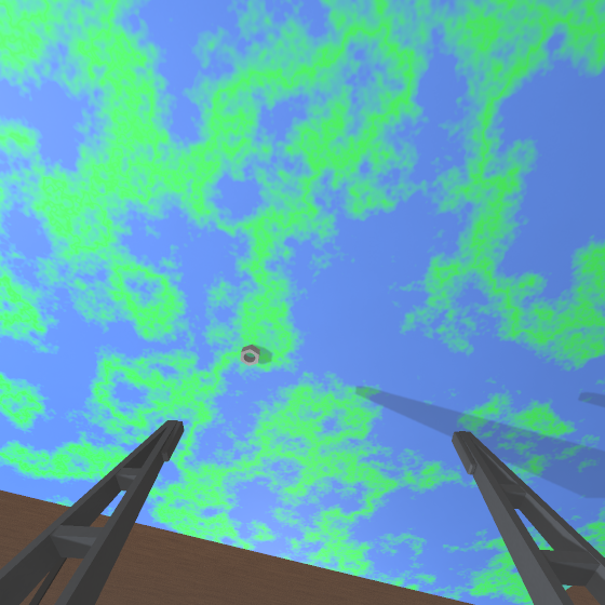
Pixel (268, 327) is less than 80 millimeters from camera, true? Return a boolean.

False

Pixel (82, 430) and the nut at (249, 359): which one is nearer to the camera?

The nut at (249, 359).

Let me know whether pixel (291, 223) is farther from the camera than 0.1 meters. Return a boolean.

True

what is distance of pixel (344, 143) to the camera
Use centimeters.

12.6 centimeters.

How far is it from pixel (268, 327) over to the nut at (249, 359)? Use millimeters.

22 millimeters.

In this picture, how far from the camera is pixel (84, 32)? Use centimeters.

11.2 centimeters.

